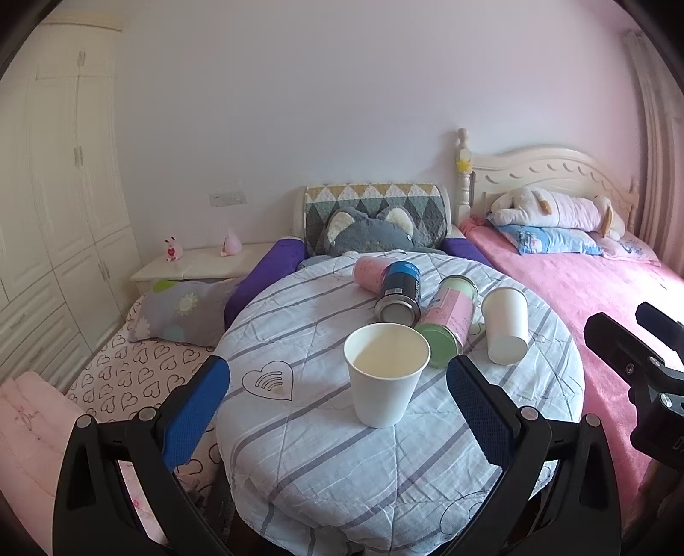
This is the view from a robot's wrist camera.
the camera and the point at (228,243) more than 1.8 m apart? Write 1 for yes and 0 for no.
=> 0
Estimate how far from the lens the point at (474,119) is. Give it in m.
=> That's 1.048 m.
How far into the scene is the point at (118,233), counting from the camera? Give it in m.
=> Close to 1.400 m.
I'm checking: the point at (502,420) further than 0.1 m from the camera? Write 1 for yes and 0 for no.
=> 0
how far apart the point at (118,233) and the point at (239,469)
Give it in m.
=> Looks like 1.983 m.
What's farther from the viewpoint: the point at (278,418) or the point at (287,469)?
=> The point at (278,418), it's more distant.
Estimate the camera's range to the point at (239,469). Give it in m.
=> The point at (239,469) sits about 0.202 m away.
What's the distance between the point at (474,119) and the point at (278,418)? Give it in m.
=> That's roughly 1.495 m.
